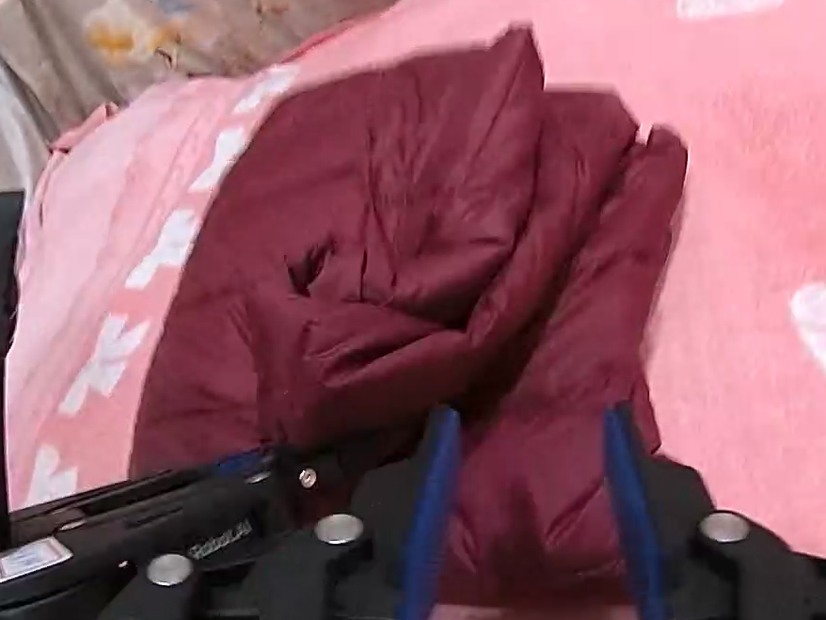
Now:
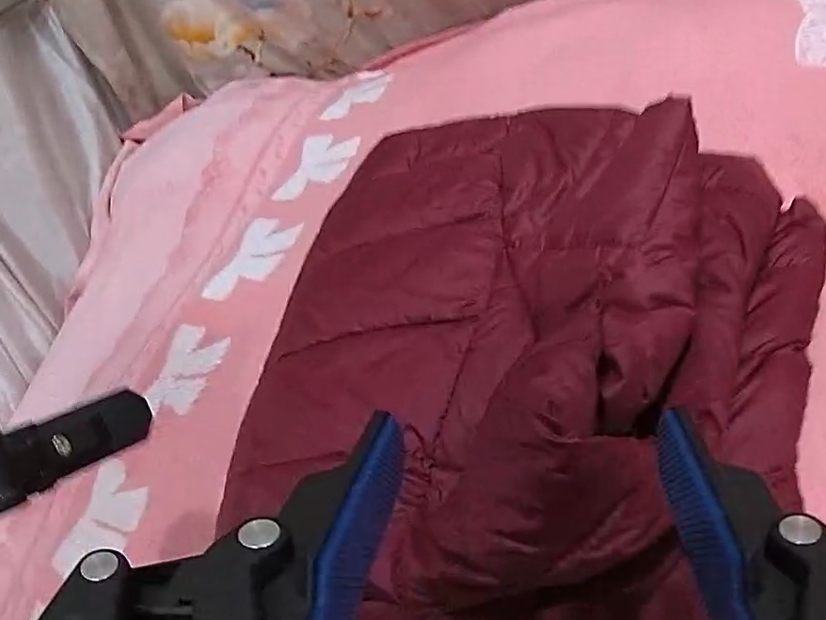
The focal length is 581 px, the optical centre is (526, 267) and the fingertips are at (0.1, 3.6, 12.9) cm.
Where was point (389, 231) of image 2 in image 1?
[270, 189]
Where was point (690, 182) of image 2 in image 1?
[526, 111]
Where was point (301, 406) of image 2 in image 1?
[195, 365]
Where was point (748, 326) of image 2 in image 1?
[589, 242]
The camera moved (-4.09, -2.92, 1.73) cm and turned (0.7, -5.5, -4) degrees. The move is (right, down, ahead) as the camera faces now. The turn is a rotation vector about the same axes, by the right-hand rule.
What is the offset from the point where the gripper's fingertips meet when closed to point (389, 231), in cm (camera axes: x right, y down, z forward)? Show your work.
In image 1: (270, 189)
Lens distortion: too large to triangulate
Depth by eye ≈ 27.8 cm
Right of the camera ≈ -6.7 cm
Down from the camera ≈ -1.8 cm
From the fingertips = (right, down, depth) − fingertips = (-6.7, -1.8, 27.8) − (0.1, 3.6, 12.9) = (-6.8, -5.4, 14.9) cm
Between the fingers? no
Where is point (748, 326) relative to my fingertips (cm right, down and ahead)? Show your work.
In image 1: (589, 242)
Lens distortion: too large to triangulate
Depth by eye ≈ 22.6 cm
Right of the camera ≈ 9.1 cm
Down from the camera ≈ 2.4 cm
From the fingertips = (right, down, depth) − fingertips = (9.1, 2.4, 22.6) − (0.1, 3.6, 12.9) = (9.0, -1.2, 9.7) cm
Between the fingers? no
